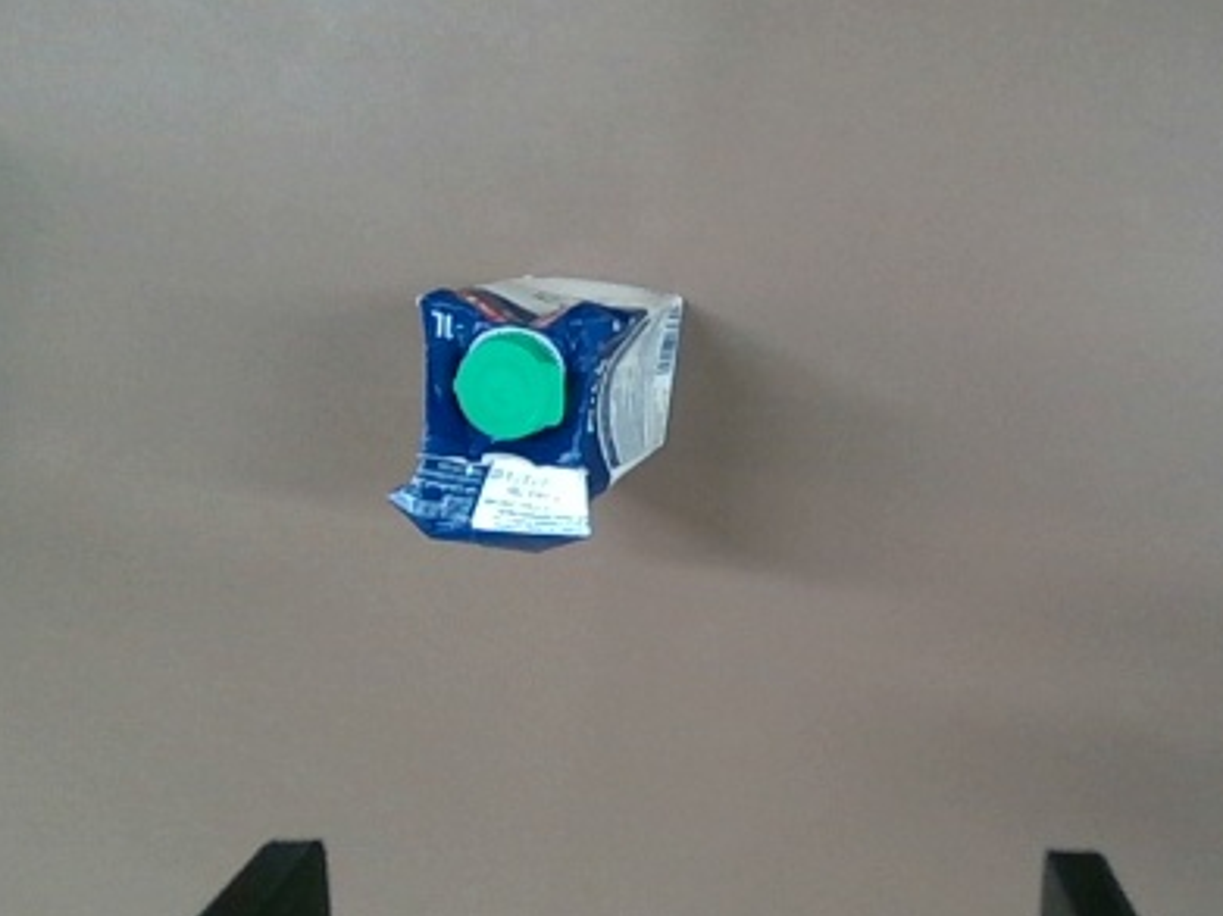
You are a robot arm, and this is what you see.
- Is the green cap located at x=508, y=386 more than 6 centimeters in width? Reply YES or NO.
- NO
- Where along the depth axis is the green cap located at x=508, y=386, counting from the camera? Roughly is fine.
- Approximately 37 centimeters
